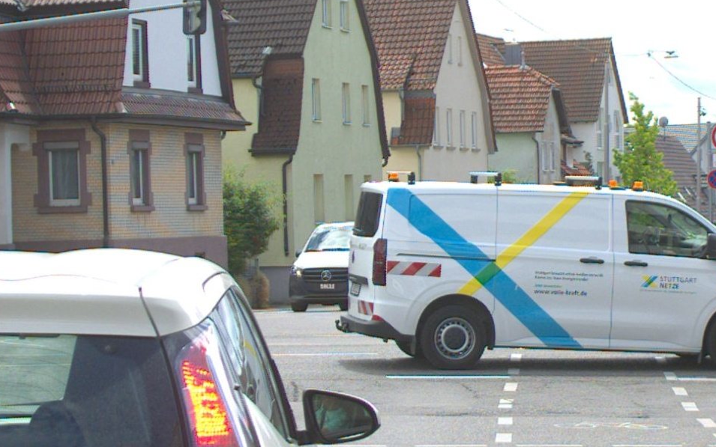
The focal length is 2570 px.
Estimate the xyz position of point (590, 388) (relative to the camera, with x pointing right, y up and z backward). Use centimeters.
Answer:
(227, -160, -2507)

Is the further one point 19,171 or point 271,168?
point 271,168

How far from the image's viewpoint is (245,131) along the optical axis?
69560mm

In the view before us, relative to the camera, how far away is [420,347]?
2664 centimetres

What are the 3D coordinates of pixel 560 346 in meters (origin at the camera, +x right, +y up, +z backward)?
(2.12, -1.28, -26.89)

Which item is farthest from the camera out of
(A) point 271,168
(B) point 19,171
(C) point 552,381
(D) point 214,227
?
(A) point 271,168

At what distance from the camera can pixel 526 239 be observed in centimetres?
2687

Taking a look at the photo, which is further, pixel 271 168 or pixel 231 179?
pixel 271 168

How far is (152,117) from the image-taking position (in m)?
61.8

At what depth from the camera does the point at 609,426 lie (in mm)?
20388

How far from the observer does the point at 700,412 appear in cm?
2220

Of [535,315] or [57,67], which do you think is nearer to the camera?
[535,315]

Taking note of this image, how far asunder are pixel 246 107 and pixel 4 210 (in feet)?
30.9

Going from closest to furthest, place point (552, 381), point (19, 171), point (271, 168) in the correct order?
point (552, 381)
point (19, 171)
point (271, 168)

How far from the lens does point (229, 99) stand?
6770 centimetres

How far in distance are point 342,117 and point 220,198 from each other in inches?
409

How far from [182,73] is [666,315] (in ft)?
128

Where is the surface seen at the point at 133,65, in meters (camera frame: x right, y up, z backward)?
(-5.42, 3.79, -62.23)

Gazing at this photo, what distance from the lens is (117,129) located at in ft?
204

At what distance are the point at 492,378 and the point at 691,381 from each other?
2.06 m

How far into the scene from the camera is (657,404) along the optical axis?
23.0 metres

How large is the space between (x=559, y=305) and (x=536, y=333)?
0.38 meters

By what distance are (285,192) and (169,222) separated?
25.6 feet
